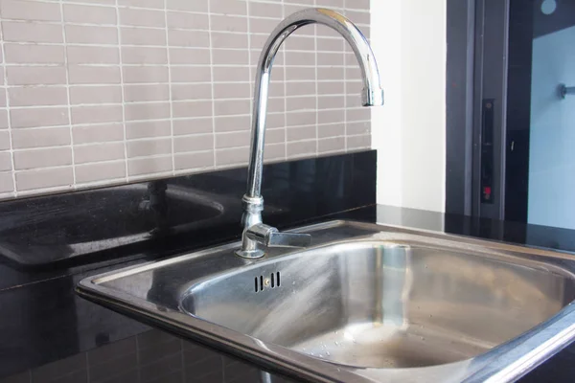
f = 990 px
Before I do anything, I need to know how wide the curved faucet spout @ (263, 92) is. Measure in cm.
15.8 cm

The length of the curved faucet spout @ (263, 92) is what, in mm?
319 mm

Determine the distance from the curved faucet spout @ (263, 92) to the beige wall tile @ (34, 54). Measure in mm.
285 mm

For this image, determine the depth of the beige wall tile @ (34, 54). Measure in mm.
1190 mm

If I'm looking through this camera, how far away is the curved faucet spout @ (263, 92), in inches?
49.3 in

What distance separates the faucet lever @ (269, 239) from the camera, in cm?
122.7 cm

